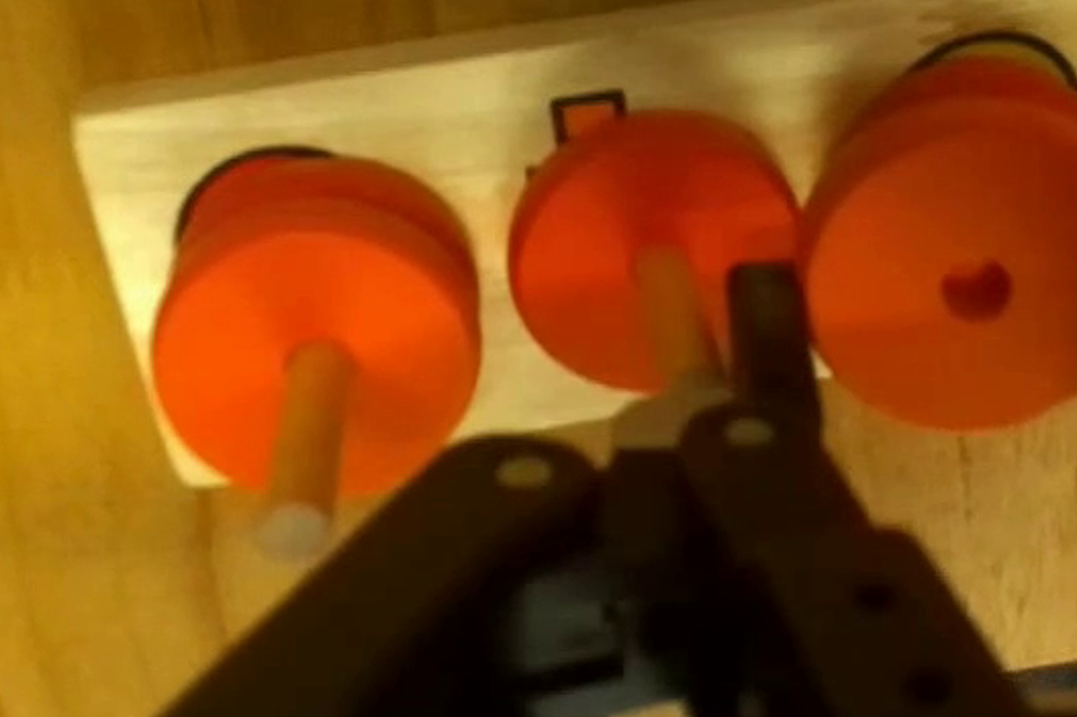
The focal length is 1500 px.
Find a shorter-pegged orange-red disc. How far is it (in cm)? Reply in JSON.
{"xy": [657, 182], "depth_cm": 17.4}
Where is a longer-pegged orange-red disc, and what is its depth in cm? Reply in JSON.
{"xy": [321, 258], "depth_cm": 16.2}
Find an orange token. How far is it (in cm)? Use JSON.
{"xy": [975, 227], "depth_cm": 15.8}
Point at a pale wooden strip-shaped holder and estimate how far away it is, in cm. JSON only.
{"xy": [775, 60], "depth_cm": 18.1}
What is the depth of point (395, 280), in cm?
16.5
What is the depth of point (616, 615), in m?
0.12
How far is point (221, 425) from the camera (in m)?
0.17
